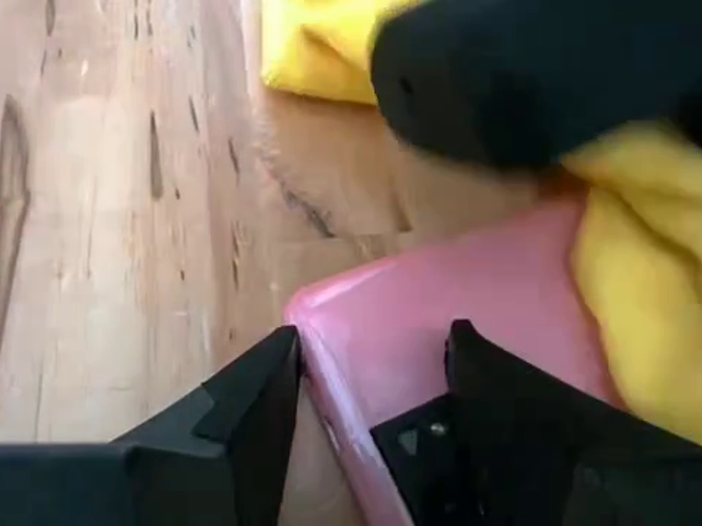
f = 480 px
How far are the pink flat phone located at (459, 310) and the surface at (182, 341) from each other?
around 6.3 cm
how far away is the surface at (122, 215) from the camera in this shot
around 11.1 cm
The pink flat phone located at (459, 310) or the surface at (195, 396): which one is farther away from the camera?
the pink flat phone located at (459, 310)
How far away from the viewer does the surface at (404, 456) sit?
around 9.6 cm
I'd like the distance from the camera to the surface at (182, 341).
around 9.9 cm
